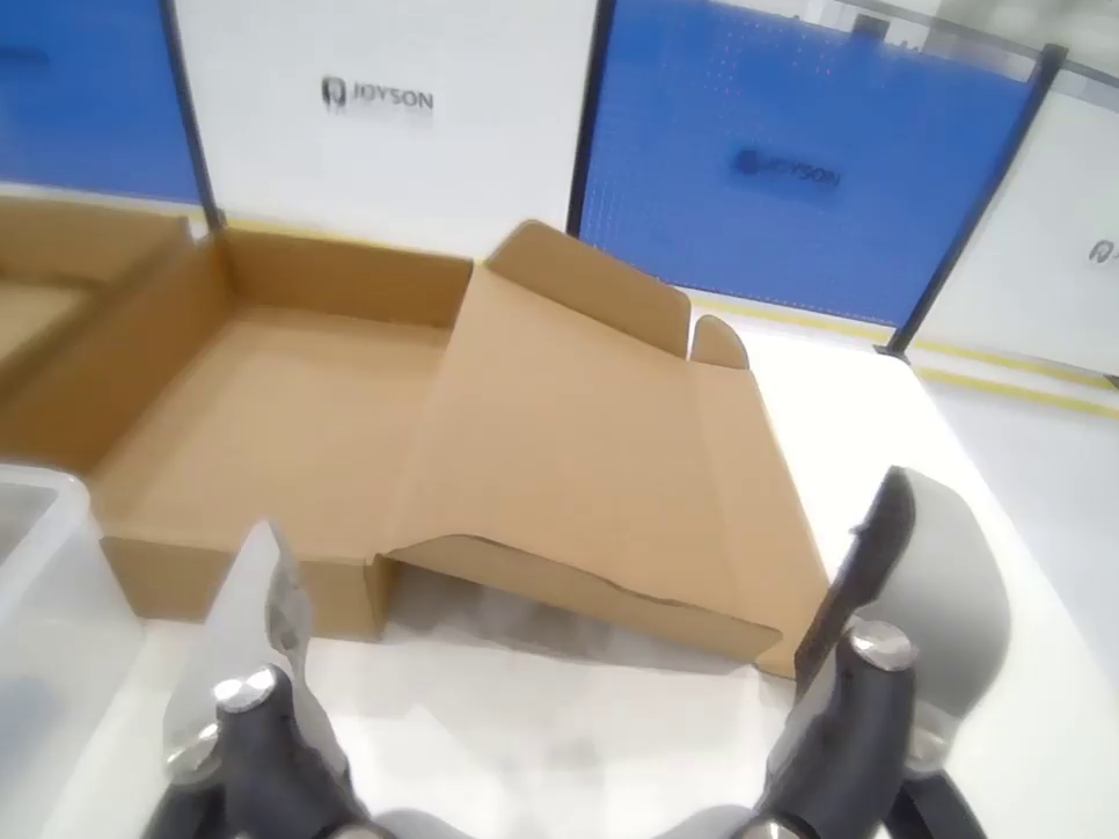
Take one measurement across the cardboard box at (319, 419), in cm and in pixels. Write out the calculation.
True size ≈ 49.3 cm
Opposite edges: (15, 393), (782, 459)
Size in the image = √((782 - 15)² + (459 - 393)²) = 770 px
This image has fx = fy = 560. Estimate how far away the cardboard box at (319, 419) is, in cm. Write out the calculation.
Depth = focal length × true size / size in the image = 560 × 49.3 / 770 = 35.9 cm
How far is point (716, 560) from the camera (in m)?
0.334
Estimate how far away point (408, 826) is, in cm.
6.4
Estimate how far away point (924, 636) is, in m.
0.075
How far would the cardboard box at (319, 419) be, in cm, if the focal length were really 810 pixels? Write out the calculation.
Depth = focal length × true size / size in the image = 810 × 49.3 / 770 = 51.9 cm
